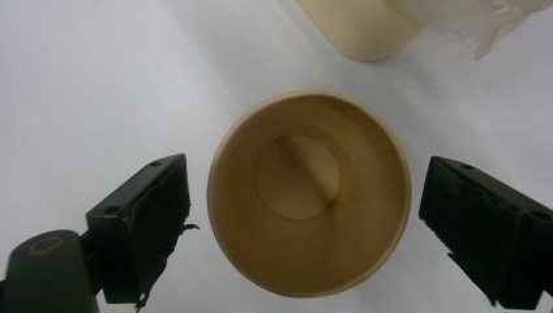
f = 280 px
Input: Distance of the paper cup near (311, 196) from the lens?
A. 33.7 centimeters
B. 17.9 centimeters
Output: B
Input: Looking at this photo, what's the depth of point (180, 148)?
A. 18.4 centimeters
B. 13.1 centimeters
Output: A
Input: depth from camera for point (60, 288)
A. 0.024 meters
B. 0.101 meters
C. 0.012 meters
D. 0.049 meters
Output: D
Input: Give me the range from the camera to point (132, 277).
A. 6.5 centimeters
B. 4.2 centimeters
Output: A
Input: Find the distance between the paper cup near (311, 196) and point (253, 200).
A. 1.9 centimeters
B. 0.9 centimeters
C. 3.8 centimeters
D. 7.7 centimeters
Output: C
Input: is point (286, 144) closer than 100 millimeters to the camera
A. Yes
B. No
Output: B
